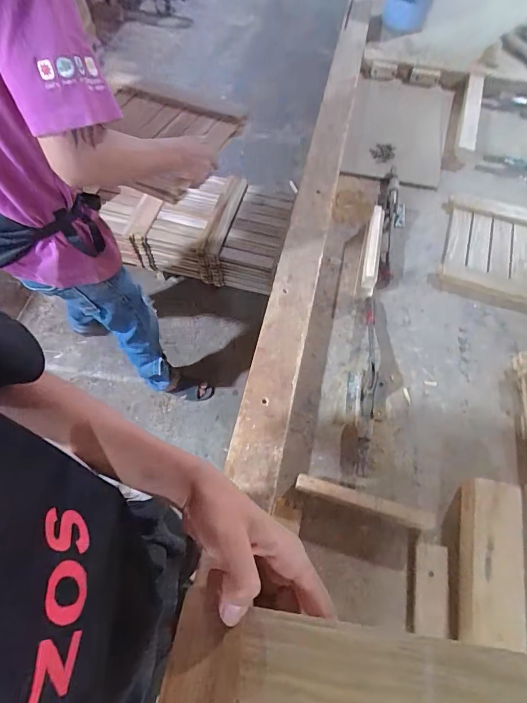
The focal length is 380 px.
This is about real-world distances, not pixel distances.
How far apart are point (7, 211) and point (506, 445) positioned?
40.81 inches

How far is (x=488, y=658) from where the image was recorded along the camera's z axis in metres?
0.21

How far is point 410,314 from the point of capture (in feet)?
2.82

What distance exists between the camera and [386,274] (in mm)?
894

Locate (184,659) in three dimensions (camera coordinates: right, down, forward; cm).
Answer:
(-4.9, 18.9, 23.2)

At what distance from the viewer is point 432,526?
2.070 ft

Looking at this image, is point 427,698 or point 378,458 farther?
point 378,458

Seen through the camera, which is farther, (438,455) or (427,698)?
(438,455)

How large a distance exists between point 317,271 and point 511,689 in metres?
0.74

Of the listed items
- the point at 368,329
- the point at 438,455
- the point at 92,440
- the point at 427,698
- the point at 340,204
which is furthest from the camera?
the point at 340,204

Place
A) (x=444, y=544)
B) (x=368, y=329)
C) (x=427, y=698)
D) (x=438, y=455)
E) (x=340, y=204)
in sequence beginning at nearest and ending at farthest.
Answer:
(x=427, y=698) < (x=444, y=544) < (x=438, y=455) < (x=368, y=329) < (x=340, y=204)

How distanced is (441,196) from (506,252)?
8.89 inches

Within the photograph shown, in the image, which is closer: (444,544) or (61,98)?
(61,98)

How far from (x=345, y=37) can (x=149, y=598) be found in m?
1.71

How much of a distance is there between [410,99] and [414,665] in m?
1.43

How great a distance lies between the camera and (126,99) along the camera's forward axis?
39.09 inches

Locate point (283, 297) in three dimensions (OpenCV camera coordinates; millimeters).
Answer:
(43, -115, 806)

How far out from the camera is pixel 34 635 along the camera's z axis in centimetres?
19.4

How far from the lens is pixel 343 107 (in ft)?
3.45

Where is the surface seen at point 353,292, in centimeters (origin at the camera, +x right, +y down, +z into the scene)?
(20.6, -13.5, 86.2)

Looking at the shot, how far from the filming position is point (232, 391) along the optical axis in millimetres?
1539

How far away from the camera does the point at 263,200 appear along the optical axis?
1.64m

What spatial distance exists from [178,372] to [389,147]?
1.11 meters
